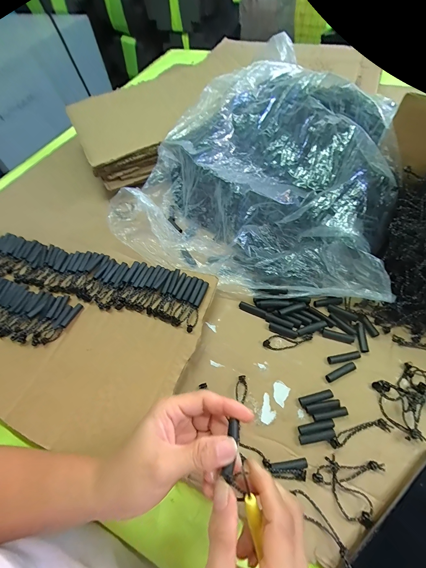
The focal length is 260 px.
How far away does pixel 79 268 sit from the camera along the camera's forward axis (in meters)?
0.397

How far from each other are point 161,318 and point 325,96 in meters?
0.440

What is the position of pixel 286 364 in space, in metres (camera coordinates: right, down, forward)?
(0.090, 0.098, 0.315)

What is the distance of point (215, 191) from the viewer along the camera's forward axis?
36.7cm

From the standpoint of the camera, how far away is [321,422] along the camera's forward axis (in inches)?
10.87

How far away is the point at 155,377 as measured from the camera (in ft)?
0.975

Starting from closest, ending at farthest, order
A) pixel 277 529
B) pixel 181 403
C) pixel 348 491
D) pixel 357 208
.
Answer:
pixel 277 529 < pixel 181 403 < pixel 348 491 < pixel 357 208

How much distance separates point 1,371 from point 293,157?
20.04 inches

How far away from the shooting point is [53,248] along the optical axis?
0.423 metres

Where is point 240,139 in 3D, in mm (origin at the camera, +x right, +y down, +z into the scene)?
(46, -245, 434)

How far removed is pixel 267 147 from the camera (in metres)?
0.423

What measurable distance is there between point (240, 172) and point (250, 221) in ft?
0.255

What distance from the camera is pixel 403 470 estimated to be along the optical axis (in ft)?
0.832

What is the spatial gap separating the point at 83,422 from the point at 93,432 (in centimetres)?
1.7

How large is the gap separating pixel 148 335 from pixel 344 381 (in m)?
0.244

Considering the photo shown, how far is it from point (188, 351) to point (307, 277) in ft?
0.592

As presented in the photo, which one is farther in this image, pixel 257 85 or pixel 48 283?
pixel 257 85

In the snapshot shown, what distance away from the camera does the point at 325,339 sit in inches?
12.83

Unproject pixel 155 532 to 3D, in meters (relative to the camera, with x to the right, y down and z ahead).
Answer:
(-0.058, 0.249, 0.257)

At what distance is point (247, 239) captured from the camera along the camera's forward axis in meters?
0.369

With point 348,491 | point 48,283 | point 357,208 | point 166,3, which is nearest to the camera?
point 348,491

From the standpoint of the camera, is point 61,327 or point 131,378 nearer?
point 131,378

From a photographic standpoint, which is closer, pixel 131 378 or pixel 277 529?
pixel 277 529
